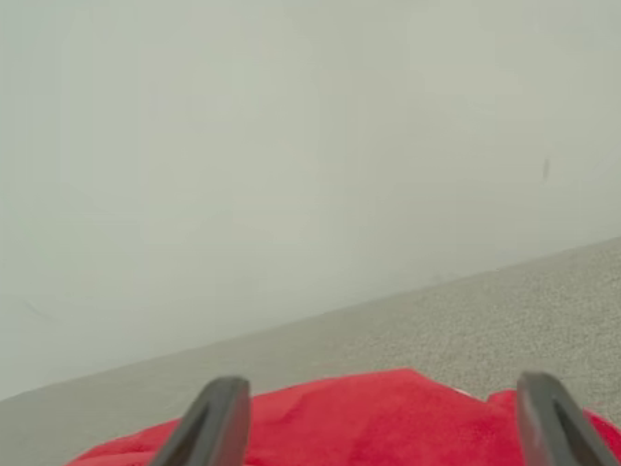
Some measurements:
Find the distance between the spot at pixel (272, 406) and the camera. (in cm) I'd estimate 25.7 centimetres.
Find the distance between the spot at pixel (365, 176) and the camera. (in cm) I'd estimate 55.4 centimetres.
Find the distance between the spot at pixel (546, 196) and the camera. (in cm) I'd estimate 50.8 centimetres.
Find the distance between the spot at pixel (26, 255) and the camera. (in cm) I'd estimate 72.0 centimetres.
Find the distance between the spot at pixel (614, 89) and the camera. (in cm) I'd estimate 46.0 centimetres.
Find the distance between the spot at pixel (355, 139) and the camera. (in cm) I'd estimate 54.4 centimetres.
